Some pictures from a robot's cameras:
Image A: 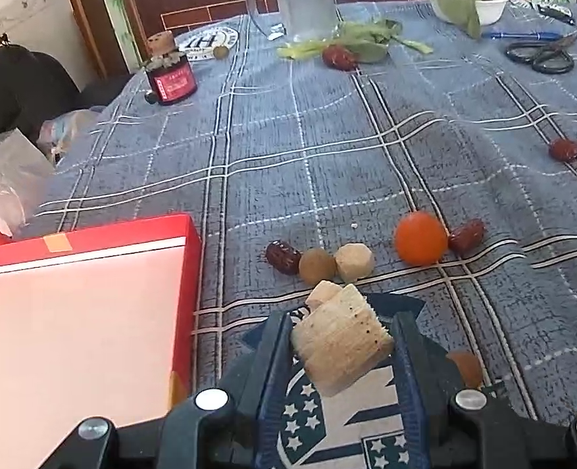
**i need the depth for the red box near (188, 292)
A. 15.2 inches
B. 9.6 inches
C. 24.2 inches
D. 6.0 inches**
B

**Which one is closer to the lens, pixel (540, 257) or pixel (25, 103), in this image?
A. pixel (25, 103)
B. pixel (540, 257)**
B

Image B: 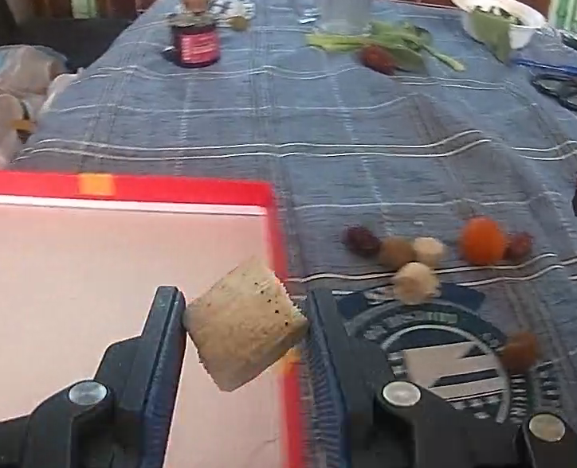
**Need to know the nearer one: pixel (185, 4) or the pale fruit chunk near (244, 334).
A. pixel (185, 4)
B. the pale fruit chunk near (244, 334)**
B

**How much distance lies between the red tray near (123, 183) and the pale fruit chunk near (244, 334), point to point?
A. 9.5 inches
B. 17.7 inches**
A

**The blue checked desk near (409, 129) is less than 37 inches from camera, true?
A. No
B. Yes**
B

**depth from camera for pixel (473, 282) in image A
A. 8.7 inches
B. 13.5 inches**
A

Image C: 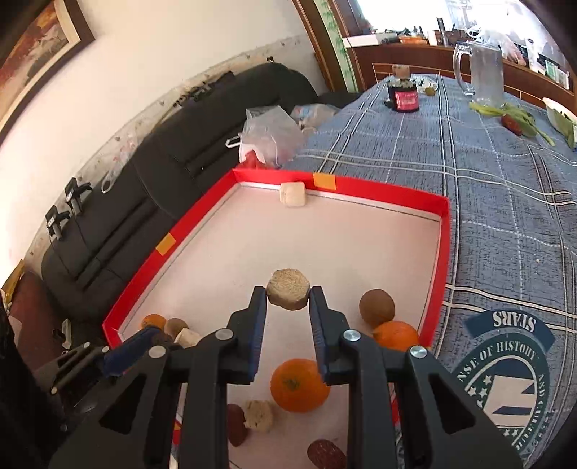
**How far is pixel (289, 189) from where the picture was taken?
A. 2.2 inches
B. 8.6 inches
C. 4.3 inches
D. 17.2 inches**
B

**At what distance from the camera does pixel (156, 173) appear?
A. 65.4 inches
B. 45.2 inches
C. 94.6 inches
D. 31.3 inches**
D

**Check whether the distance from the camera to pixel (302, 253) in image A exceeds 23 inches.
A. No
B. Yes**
A

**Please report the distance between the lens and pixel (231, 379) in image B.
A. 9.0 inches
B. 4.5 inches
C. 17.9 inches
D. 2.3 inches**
B

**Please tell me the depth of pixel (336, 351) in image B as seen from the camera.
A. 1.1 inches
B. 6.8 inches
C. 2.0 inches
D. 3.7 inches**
D

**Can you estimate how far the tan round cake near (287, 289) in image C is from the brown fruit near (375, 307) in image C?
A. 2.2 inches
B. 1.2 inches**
A

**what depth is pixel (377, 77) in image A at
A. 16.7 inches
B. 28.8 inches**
A

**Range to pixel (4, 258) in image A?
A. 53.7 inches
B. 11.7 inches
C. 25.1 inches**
B

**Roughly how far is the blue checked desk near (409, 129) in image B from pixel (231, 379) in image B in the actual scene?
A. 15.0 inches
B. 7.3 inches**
A

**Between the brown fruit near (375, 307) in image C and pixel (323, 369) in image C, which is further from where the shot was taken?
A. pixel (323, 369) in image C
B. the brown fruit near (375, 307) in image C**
B

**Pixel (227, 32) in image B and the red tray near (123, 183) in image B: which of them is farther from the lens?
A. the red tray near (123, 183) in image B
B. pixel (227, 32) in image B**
B

